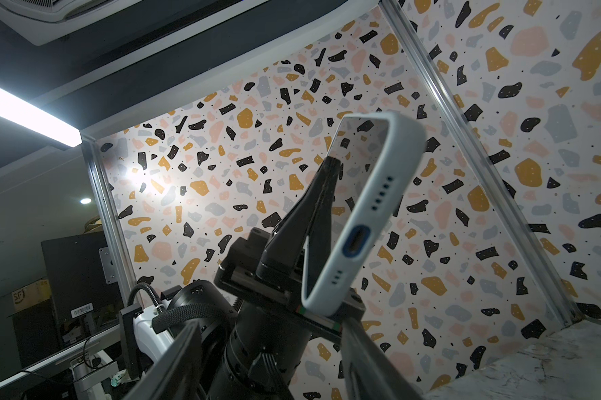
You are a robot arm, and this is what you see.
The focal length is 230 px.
| the charging port gripper-relative location | 2.7 cm to the right, 4.9 cm up, 0.4 cm back. |
